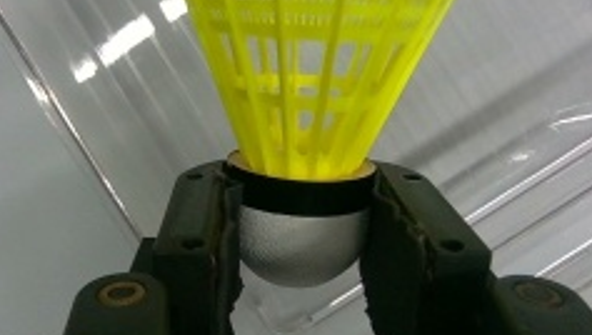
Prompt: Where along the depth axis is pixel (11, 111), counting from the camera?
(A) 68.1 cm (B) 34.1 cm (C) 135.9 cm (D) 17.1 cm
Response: D

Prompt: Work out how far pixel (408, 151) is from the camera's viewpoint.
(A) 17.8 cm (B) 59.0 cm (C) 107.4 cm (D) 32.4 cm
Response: A

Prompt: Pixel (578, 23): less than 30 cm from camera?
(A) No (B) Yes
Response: B

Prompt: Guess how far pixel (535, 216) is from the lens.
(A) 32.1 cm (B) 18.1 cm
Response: B

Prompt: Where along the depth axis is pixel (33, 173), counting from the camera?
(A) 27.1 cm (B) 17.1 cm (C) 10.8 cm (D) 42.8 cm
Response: B

